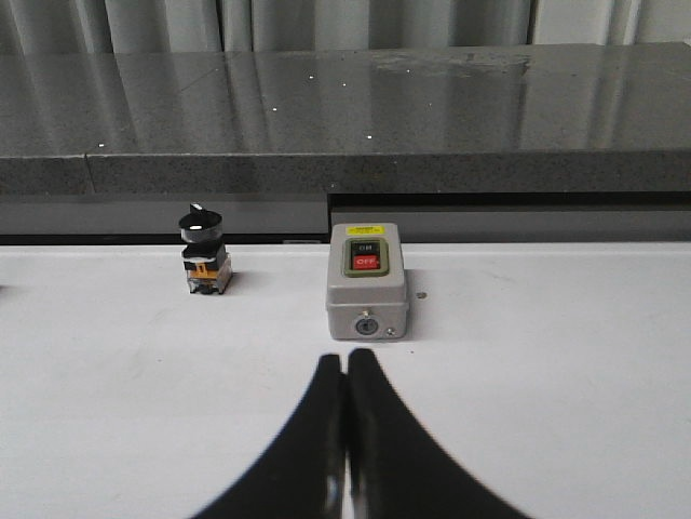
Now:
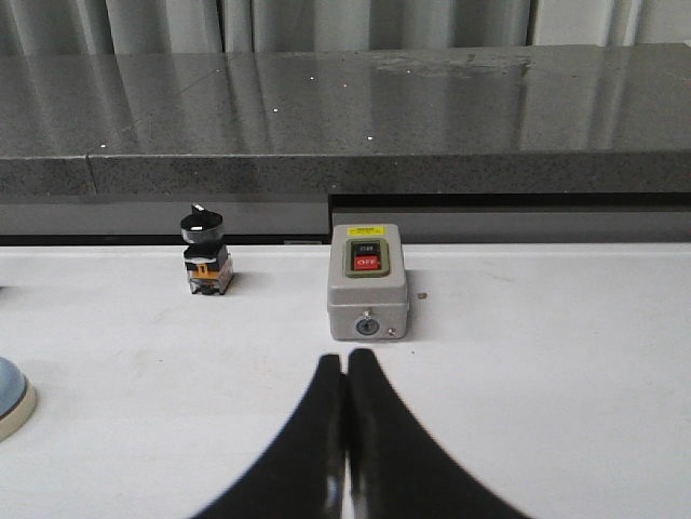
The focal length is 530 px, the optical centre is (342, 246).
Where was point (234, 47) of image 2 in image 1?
[234, 46]
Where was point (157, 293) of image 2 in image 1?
[155, 293]
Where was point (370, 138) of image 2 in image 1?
[370, 137]
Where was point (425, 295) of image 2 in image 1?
[425, 295]
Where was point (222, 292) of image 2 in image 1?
[221, 292]
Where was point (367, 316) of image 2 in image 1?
[366, 315]
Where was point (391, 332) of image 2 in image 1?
[390, 332]
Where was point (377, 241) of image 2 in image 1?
[376, 241]
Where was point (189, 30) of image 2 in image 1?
[188, 30]
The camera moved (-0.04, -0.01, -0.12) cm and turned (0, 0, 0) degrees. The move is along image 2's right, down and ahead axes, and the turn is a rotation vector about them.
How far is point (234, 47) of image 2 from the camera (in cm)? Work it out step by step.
In image 1: (234, 46)
Lens distortion: small
Corrected for the turn = (234, 46) rotated by (0, 0, 0) degrees = (234, 46)
Disparity in y = 46 - 47 = -1 px, too small to triangulate
Estimated depth ≈ 105.5 cm
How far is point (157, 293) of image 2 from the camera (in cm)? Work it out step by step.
In image 1: (155, 293)
Lens distortion: small
Corrected for the turn = (155, 293) rotated by (0, 0, 0) degrees = (155, 293)
Disparity in x = 155 - 157 = -2 px, too small to triangulate
Estimated depth ≈ 46.5 cm
